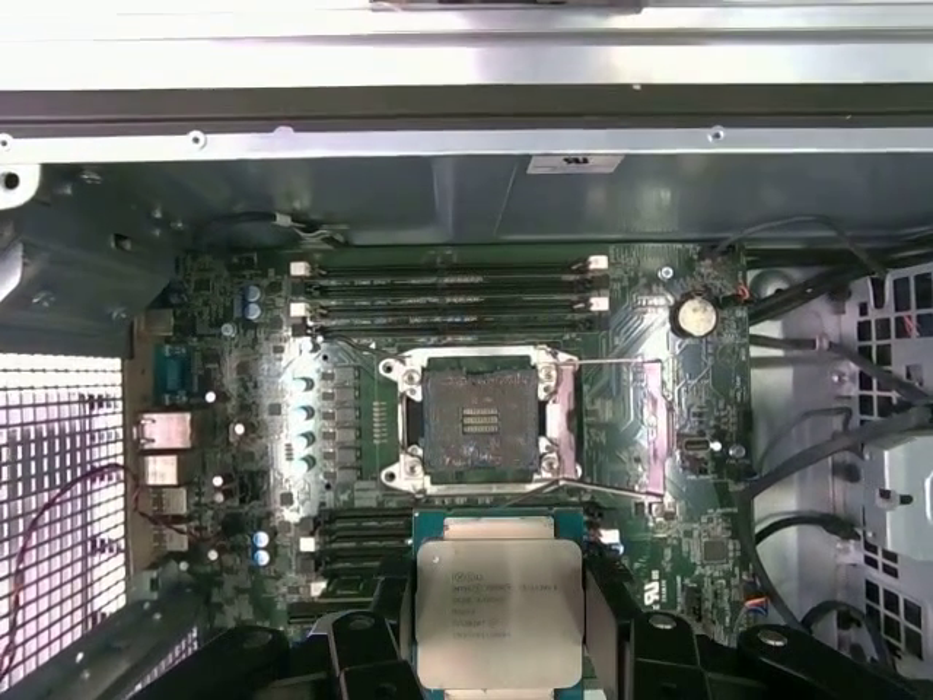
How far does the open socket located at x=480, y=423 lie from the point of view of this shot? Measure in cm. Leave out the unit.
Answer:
29.8
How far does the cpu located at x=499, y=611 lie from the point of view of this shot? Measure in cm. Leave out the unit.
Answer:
14.3
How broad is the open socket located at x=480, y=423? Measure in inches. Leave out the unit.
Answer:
3.5
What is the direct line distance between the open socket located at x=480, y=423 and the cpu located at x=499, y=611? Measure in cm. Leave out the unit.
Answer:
15.7
